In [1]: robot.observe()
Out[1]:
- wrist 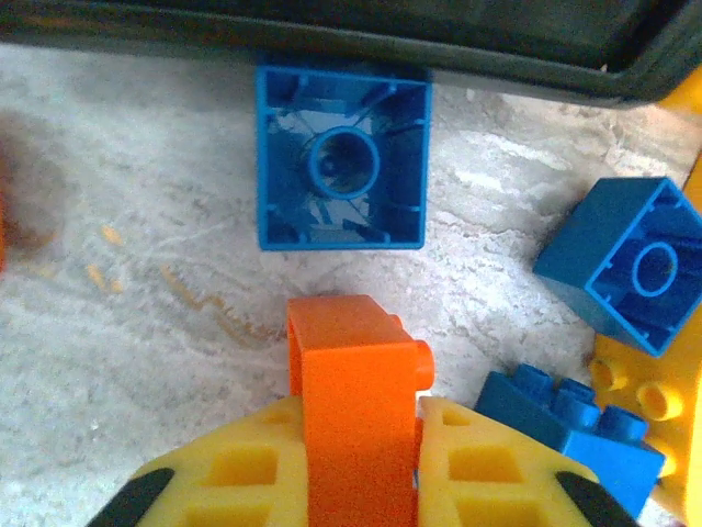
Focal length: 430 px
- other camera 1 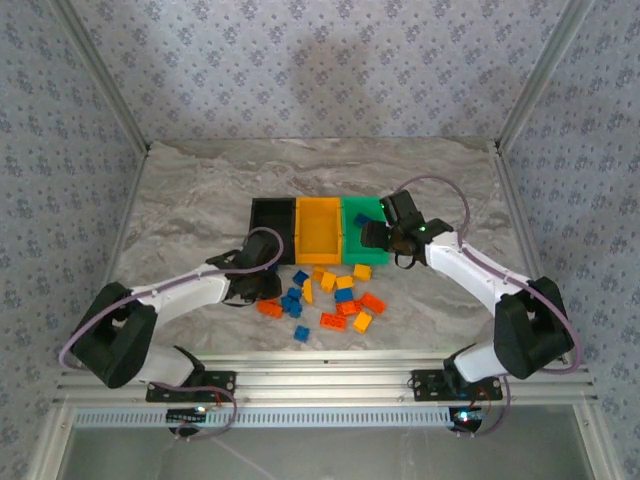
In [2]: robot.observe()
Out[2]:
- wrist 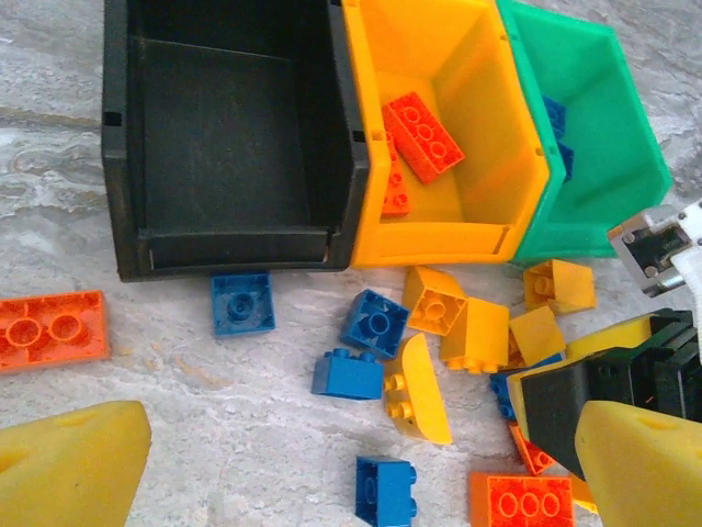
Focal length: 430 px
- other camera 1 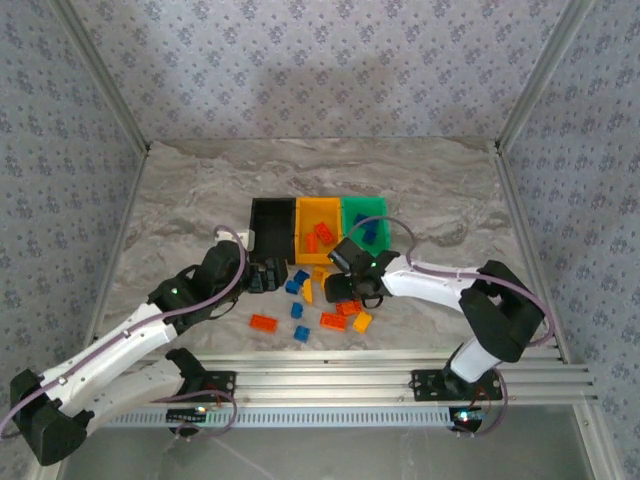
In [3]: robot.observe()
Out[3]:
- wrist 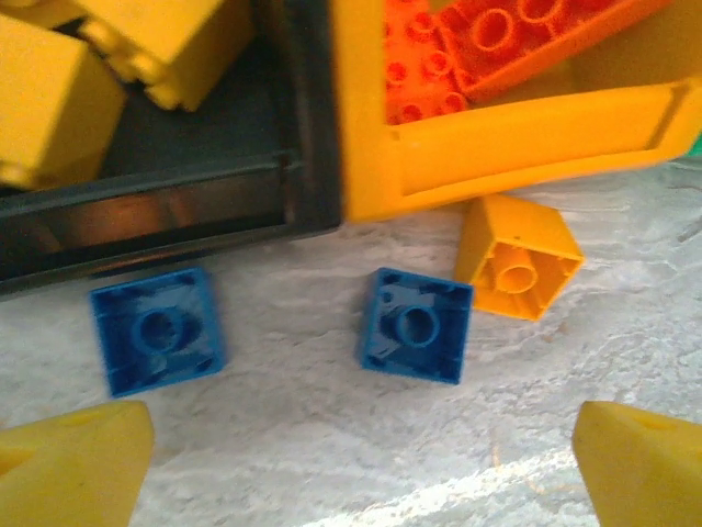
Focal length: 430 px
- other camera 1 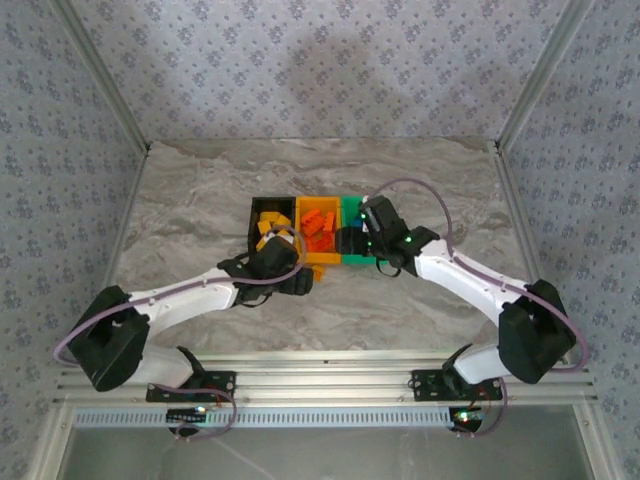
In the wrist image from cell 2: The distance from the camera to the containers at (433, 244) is 267 mm.
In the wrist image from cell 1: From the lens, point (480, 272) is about 114 mm away.
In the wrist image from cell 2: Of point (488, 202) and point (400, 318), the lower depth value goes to point (400, 318).
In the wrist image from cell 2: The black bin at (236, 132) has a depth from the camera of 282 mm.
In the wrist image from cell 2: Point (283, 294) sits 264 mm from the camera.
